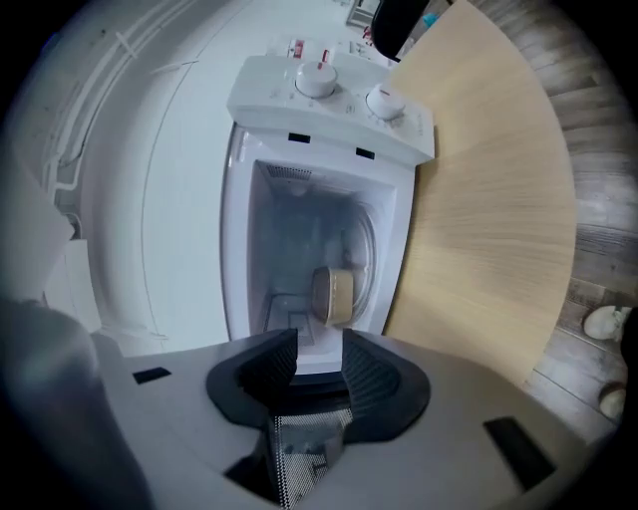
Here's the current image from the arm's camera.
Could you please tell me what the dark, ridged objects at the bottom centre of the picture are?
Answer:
They are the fingers of a gripper.
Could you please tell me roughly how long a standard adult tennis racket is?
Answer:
A standard adult tennis racket is about 27 inches (roughly 69 centimetres) long.
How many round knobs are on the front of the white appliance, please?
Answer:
Two knobs
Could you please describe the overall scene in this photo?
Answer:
A gripper with dark, ridged fingers is reaching towards an open white appliance that has a small tan object inside. The appliance stands on a white surface beside a light wooden panel, and a wood-look floor is visible on the right.
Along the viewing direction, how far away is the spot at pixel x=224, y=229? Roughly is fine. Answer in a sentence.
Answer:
From the lens, the spot at pixel x=224, y=229 is about 143 millimeters away.
